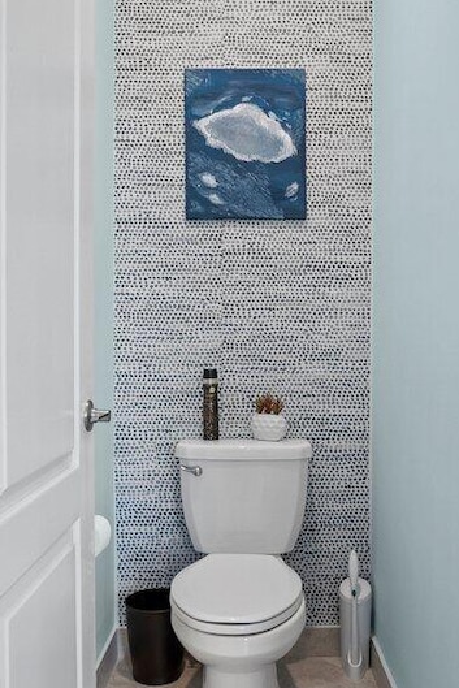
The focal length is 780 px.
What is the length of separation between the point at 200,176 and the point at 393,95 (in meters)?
0.69

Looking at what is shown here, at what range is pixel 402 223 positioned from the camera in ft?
6.99

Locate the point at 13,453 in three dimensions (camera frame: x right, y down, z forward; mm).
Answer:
(-317, 161, 1141)

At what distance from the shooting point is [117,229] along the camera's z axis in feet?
8.66

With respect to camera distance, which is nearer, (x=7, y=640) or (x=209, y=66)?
(x=7, y=640)

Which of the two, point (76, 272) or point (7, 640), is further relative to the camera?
point (76, 272)

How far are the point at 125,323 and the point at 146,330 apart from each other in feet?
0.25

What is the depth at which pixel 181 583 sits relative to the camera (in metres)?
2.06

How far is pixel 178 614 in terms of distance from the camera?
1928 mm

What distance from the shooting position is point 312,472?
8.71 feet

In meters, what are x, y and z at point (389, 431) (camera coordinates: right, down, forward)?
(0.48, 0.26, 2.32)

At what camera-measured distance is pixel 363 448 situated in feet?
8.70

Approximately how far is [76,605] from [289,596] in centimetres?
66

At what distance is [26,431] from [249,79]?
70.8 inches

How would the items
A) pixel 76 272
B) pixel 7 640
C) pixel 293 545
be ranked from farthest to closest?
pixel 293 545 → pixel 76 272 → pixel 7 640

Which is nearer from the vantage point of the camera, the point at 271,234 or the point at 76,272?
the point at 76,272

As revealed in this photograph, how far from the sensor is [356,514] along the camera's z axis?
8.73 ft

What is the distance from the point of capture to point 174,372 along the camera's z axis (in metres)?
2.65

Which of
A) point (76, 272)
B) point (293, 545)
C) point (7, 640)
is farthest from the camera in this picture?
point (293, 545)

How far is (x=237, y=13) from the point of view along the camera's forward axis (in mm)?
2645

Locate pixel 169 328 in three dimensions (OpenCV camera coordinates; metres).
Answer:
(-0.20, -0.05, 2.65)

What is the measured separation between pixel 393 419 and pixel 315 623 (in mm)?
862

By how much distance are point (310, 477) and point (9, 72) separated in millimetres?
1830
